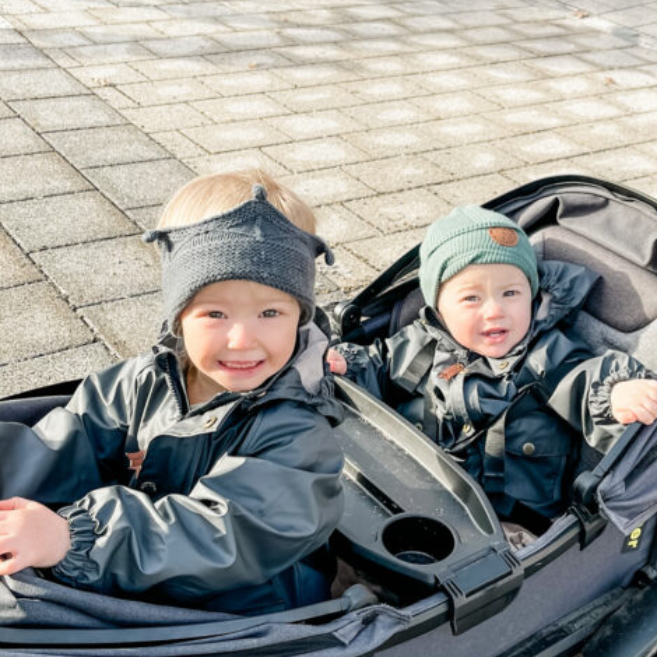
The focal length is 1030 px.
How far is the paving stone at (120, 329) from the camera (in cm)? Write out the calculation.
Edge pixels: (79, 311), (161, 311)
Actual size ~ 29.8 cm
Size in pixels = 161 - 79 = 82 px
Distance = focal length * actual size / size in pixels = 1030 * 29.8 / 82 = 374.3 cm
